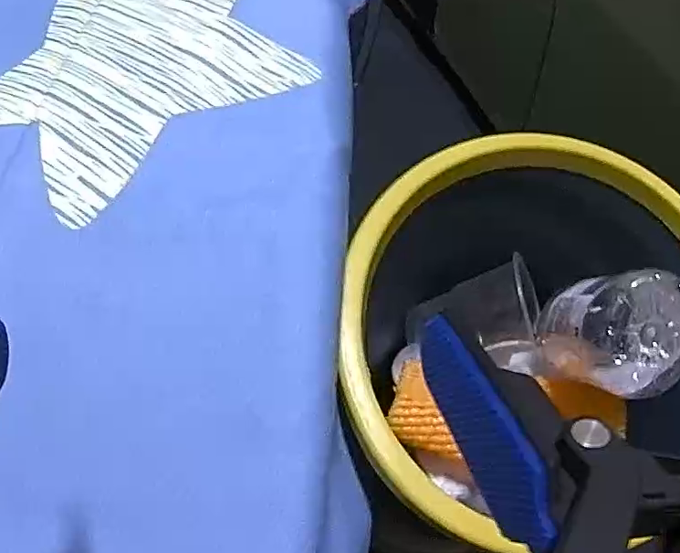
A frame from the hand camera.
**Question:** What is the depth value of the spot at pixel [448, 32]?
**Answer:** 1256 millimeters

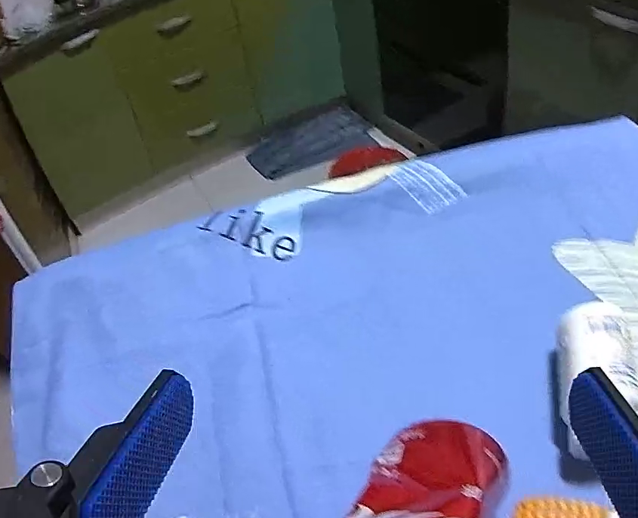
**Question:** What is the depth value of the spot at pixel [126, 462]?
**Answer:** 80 millimeters

